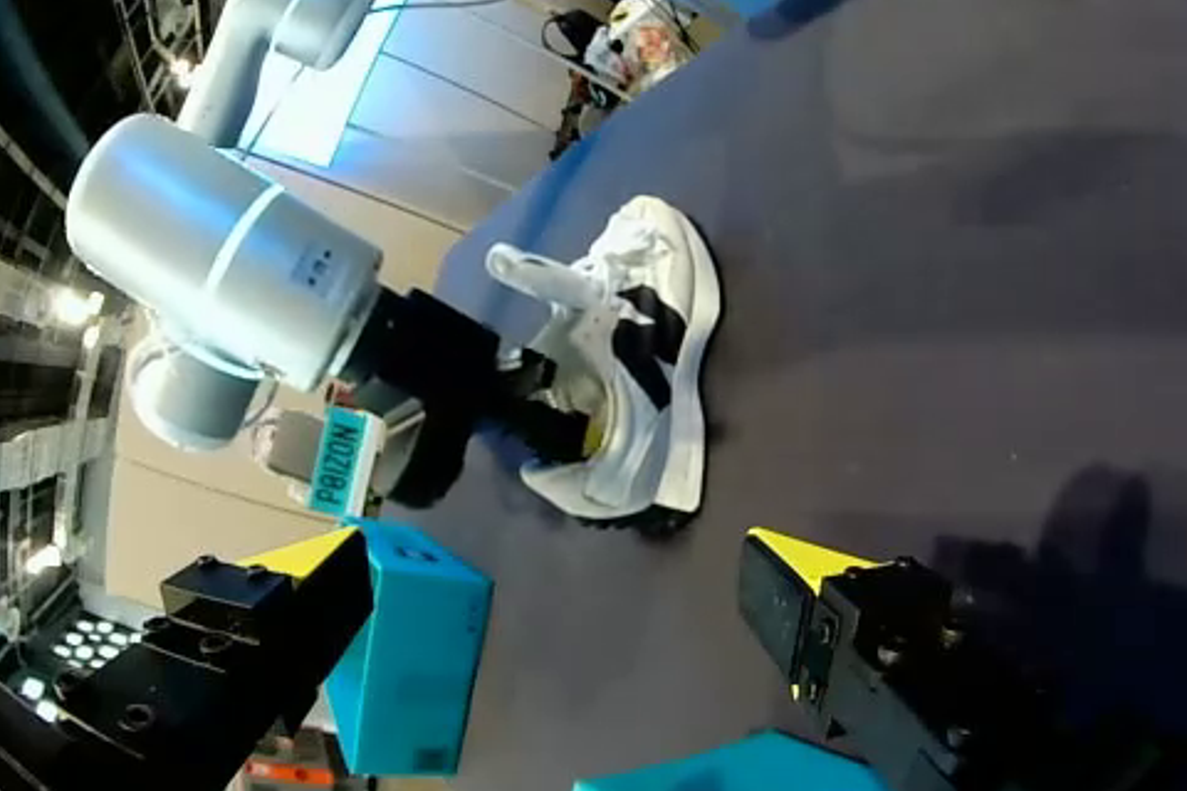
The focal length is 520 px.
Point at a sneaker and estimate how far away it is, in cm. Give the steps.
Position in the image: (636, 310)
Edges: (597, 240), (645, 530)
Size in the image = √((645 - 597)² + (530 - 240)²) = 294 px
Physical size ≈ 23.8 cm
Depth = focal length × physical size / size in the image = 520 × 23.8 / 294 = 42.1 cm
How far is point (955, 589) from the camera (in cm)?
18.4
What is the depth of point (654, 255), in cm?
40.5
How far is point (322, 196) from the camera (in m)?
2.156
